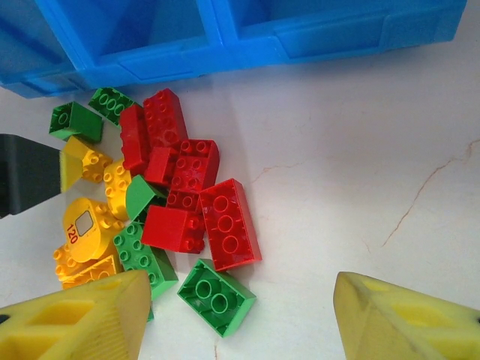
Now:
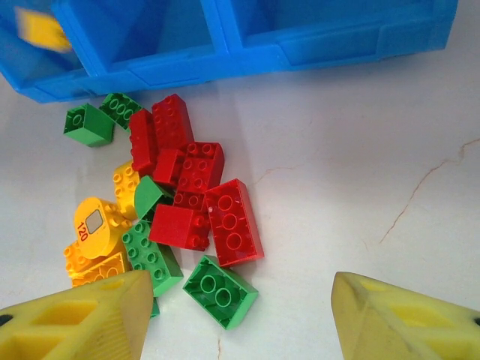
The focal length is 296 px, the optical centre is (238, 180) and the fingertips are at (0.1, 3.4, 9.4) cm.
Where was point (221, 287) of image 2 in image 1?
[217, 292]
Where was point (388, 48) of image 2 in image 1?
[392, 39]
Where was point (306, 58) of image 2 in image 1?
[305, 51]
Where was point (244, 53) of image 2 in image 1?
[240, 45]
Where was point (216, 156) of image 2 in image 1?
[211, 154]
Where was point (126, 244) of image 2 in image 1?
[118, 247]
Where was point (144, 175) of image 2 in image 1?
[136, 175]
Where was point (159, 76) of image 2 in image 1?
[150, 70]
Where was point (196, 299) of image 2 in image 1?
[192, 305]
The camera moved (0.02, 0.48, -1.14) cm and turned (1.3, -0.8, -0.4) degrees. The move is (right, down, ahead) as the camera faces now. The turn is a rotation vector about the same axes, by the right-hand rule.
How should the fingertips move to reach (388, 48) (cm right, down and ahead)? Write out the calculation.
In image 1: (392, 39)
Lens distortion: small
Without the rotation = (392, 39) rotated by (-1.3, 0.8, 0.4) degrees = (397, 47)
Shift in x = 397 - 388 = 9 px, too small to triangulate
Estimated depth ≈ 21.0 cm
Right of the camera ≈ 10.8 cm
Down from the camera ≈ -9.5 cm
Offset = (right, down, depth) - fingertips = (10.8, -9.5, 21.0) - (0.1, 3.4, 9.4) = (10.7, -12.9, 11.6) cm
Would closing now pinch that exact spot? no
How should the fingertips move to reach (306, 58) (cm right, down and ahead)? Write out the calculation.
In image 1: (305, 51)
Lens distortion: small
Without the rotation = (305, 51) rotated by (-1.3, 0.8, 0.4) degrees = (310, 59)
Shift in x = 310 - 306 = 4 px, too small to triangulate
Estimated depth ≈ 23.5 cm
Right of the camera = (x - centre x) × depth / focal length = (306 - 238) × 23.5 / 296 = 5.4 cm
Down from the camera = (y - centre y) × depth / focal length = (58 - 180) × 23.5 / 296 = -9.7 cm
Offset = (right, down, depth) - fingertips = (5.4, -9.7, 23.5) - (0.1, 3.4, 9.4) = (5.3, -13.1, 14.1) cm
Would closing now pinch that exact spot? no
